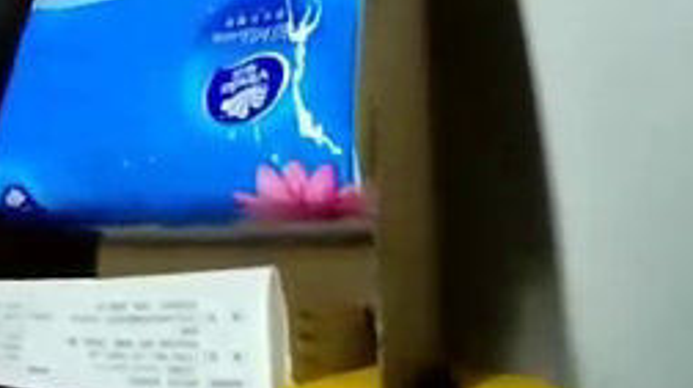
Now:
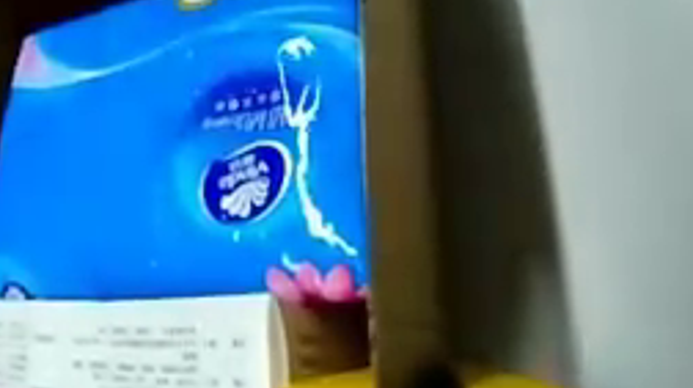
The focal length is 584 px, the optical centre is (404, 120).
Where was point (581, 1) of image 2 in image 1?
[580, 1]
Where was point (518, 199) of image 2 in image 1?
[514, 192]
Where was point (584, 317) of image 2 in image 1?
[578, 310]
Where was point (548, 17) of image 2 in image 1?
[548, 16]
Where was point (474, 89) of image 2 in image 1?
[473, 84]
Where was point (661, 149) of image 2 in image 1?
[656, 147]
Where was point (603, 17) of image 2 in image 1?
[602, 18]
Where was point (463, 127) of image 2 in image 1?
[461, 121]
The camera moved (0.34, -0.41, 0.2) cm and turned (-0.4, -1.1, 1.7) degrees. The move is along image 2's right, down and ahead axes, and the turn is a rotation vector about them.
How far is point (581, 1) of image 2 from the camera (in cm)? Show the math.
Match in image 1: (580, 1)
Lens distortion: too large to triangulate
Depth ≈ 19.7 cm
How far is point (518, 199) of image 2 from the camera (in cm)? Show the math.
Match in image 1: (514, 192)
Lens distortion: small
Without the rotation = (514, 192) rotated by (0.4, 1.1, -1.7) degrees = (528, 185)
Shift in y = 185 - 199 = -14 px
Pixels from centre = 185 - 120 = 65 px
Depth = (focal length × move down - pixels from centre × move ahead) / shift = (584 × (-0.41) - 65 × 0.2) / (-14) = (-239.44 - 13) / (-14) = -252.44 / (-14) = 18.0 cm
